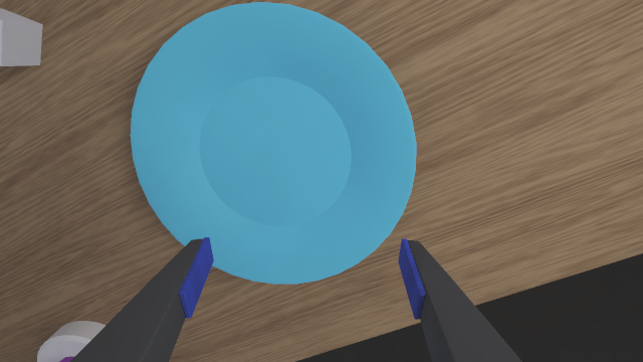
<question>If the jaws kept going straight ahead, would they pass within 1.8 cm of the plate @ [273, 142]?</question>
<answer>No.</answer>
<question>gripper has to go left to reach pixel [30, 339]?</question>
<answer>Yes.</answer>
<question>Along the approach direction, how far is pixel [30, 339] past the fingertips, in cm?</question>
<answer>11.9 cm.</answer>
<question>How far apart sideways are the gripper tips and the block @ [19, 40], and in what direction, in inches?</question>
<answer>7.1 in left.</answer>
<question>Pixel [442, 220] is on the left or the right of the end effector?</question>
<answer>Right.</answer>
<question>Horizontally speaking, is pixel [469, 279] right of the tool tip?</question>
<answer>Yes.</answer>
